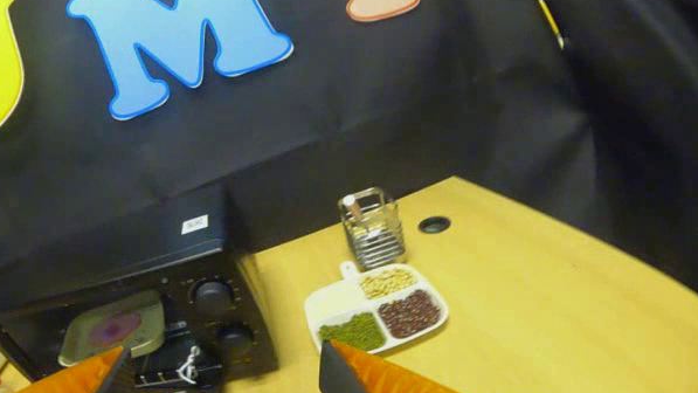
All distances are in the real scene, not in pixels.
Euclidean distance the spot at pixel 197,49 to the spot at pixel 492,250 = 60.1 centimeters.
the spot at pixel 454,107 distance from viewpoint = 73.6 centimeters.
real distance the spot at pixel 240,377 to the spot at pixel 9,105 = 68.6 centimeters.
